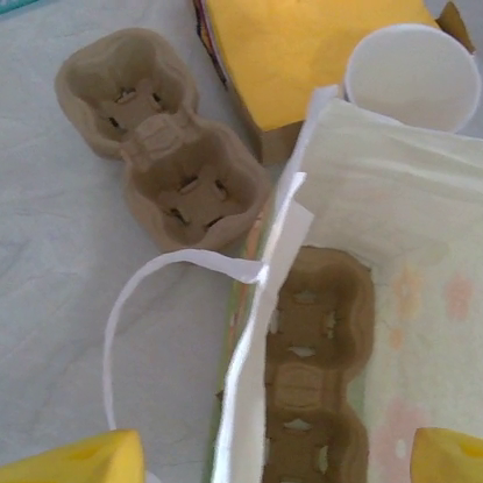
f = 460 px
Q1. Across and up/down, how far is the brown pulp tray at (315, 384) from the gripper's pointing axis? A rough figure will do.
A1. To line the gripper up with the brown pulp tray at (315, 384) in its own frame, it should move 1 inch to the right and 6 inches down.

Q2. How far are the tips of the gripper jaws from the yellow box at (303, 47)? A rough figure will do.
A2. Right now, the yellow box is 16 inches from the gripper tips.

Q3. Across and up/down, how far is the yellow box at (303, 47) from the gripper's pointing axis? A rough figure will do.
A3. Aligning the claw with the yellow box at (303, 47) in gripper coordinates takes 1 inch to the right and 3 inches up.

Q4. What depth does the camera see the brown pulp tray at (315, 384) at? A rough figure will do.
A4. The brown pulp tray appears at a camera distance of 14 inches.

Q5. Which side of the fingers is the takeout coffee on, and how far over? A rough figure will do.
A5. The horizontal offset in the image from the tool tip to the takeout coffee is 4 inches to the right.

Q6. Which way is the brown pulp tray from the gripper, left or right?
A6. Compared with the jaws, the brown pulp tray is off to the right.

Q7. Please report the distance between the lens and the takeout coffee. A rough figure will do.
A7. The takeout coffee appears at a camera distance of 12 inches.

